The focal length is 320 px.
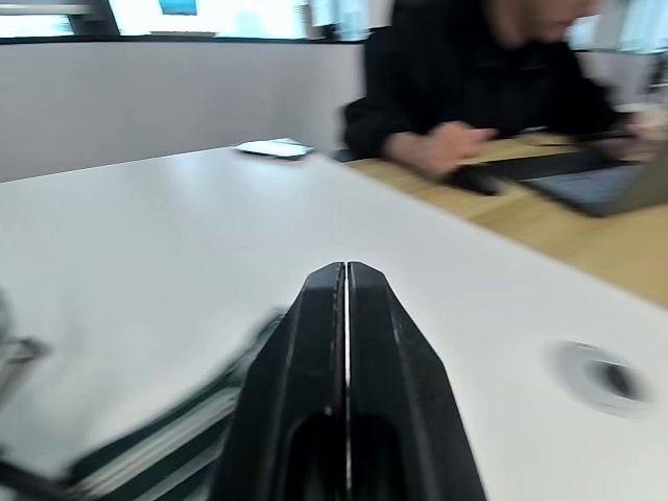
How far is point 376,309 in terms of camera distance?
2.72 inches

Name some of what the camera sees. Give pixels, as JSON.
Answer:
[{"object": "shirt", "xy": [158, 459]}, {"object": "round cable grommet", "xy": [605, 381]}]

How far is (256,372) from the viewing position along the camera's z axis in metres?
0.061

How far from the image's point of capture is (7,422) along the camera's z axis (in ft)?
0.644

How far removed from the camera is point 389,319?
6.7 centimetres
